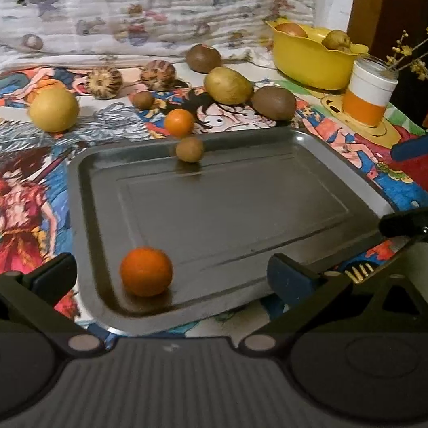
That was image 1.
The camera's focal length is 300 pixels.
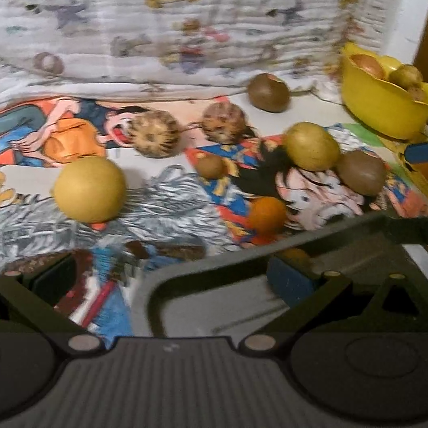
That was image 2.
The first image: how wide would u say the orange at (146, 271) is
Just about 3.5 centimetres.
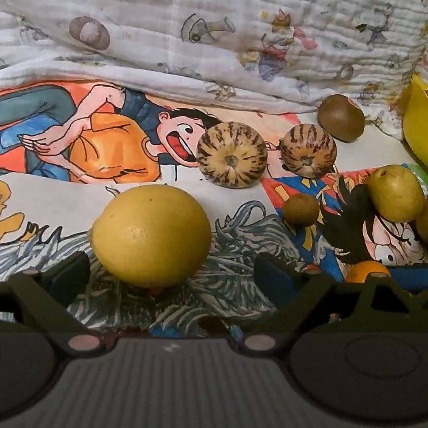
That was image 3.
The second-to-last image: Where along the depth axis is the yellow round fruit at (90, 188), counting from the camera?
Estimated at 23.0 centimetres.
